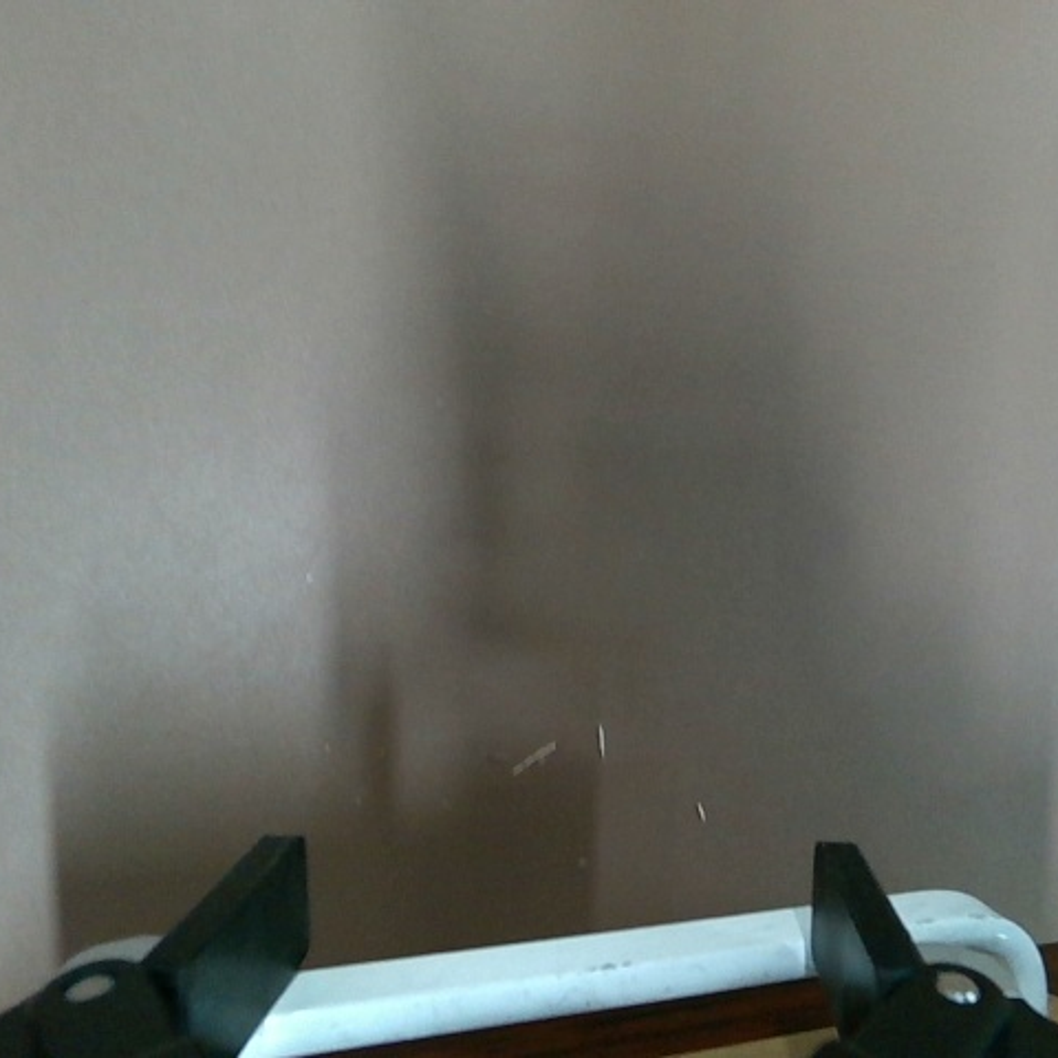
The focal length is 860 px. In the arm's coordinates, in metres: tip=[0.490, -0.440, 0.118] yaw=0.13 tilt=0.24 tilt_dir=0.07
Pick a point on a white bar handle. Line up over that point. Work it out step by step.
White bar handle: at (633, 970)
Going straight down, the gripper lands at: (495, 686)
Error right in the image: about 0.010 m
Error up in the image: about -0.016 m
Image right, in the arm's axes = (cos(yaw), sin(yaw)) = (cos(0.13), sin(0.13)) = (0.992, 0.130)
Image up, in the arm's axes = (-sin(yaw), cos(yaw)) = (-0.130, 0.992)
Move = error right * image right + error up * image up = 0.010 * (0.992, 0.130) + (-0.016) * (-0.130, 0.992) = (0.012, -0.015) m
New position = tip + move = (0.490, -0.440) + (0.012, -0.015) = (0.502, -0.455) m
Length of the move = sqrt(0.012^2 + (-0.015)^2) = 0.019 m
Lined up already (within 0.02 m)? 0.019 < 0.02, so yes
